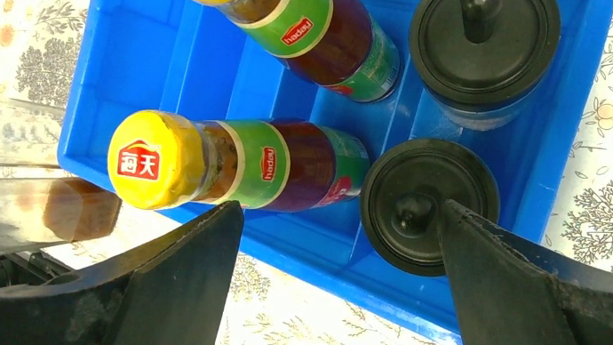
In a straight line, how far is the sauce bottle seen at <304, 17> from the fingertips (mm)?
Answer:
78 millimeters
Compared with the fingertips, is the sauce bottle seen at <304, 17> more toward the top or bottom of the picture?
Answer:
Top
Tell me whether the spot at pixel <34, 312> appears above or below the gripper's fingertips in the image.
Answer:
Below
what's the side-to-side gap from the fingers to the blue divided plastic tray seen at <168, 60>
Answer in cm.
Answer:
16.4 centimeters left
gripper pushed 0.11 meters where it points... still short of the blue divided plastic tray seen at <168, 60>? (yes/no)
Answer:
Yes
